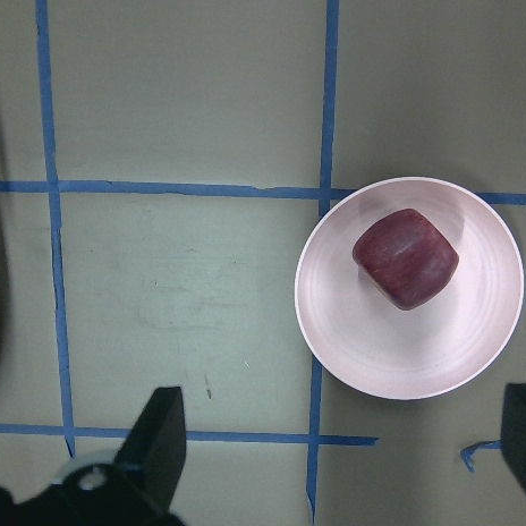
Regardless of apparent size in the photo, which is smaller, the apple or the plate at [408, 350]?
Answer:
The apple.
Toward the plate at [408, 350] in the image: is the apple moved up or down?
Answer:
Down.
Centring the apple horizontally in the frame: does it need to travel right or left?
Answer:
Left.
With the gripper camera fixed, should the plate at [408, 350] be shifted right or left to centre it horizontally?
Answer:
Left.
